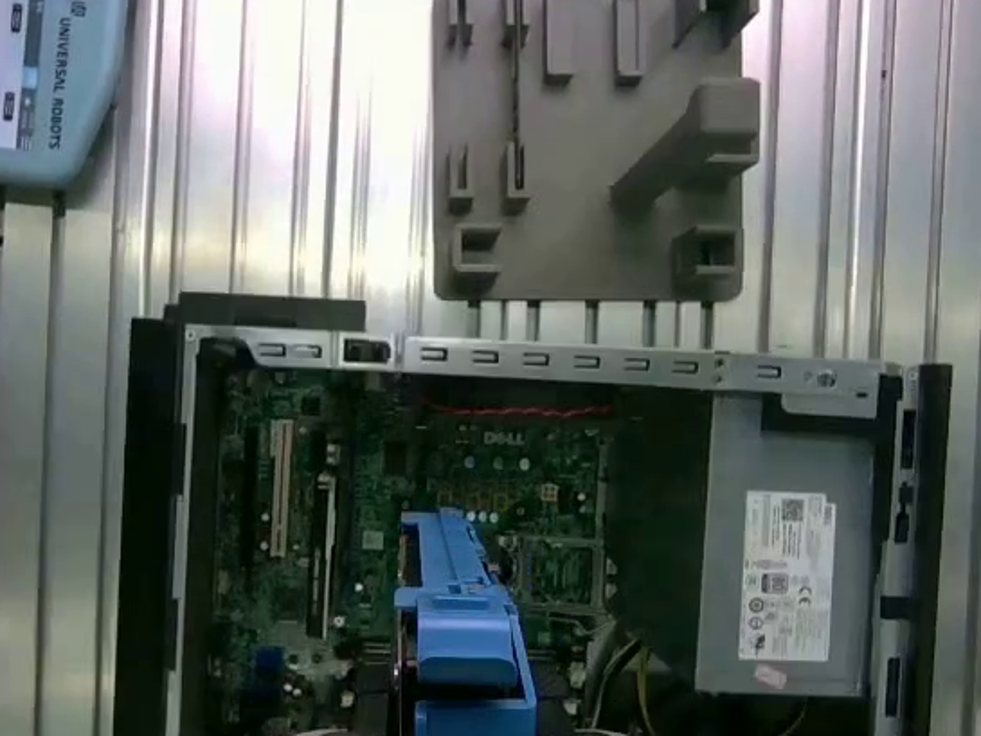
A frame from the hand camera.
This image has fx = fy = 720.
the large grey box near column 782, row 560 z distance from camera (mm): 327
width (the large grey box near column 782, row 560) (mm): 148
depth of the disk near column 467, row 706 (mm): 128
